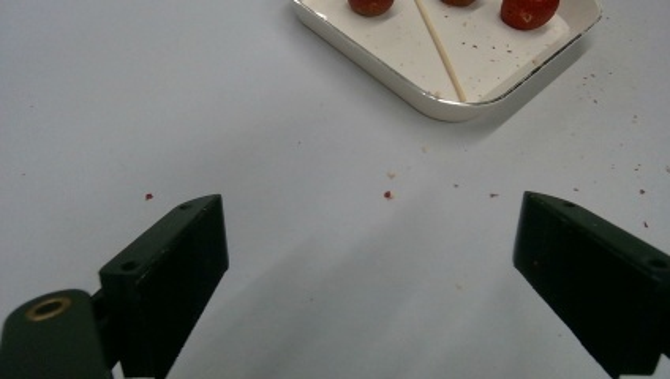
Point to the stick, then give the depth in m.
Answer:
(440, 49), 0.197 m

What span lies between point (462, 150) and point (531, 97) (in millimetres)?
60

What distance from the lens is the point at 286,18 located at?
0.699 feet

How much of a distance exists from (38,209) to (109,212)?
0.095 ft

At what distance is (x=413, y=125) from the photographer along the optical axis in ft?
0.56

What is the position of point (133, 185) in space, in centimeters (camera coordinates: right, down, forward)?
(-8.7, -0.2, 14.7)

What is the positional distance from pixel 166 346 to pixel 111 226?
9.2 cm

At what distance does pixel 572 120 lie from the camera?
0.580 ft

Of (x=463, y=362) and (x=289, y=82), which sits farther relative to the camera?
(x=289, y=82)

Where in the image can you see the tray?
[441,109]

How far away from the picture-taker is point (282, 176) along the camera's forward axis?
15.3cm

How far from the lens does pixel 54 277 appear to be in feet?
0.41

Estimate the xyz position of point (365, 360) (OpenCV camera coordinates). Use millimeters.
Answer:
(10, 58, 115)

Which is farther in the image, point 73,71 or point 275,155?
point 73,71

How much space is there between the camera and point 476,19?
0.21m

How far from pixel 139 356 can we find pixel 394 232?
0.326ft

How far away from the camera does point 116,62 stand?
18.7 cm

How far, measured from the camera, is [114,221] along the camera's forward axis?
0.14 meters

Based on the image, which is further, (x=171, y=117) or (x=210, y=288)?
(x=171, y=117)
